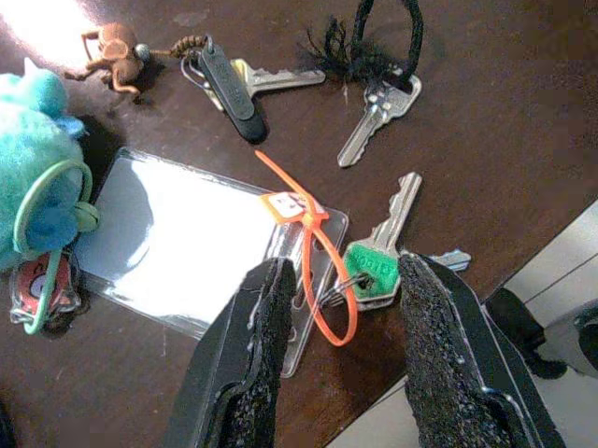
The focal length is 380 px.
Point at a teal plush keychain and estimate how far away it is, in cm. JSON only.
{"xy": [44, 173], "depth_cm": 13.6}
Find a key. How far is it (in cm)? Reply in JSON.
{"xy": [387, 103], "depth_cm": 15.3}
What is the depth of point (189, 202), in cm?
15.7
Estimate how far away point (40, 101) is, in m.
0.153
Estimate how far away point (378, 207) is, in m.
0.145
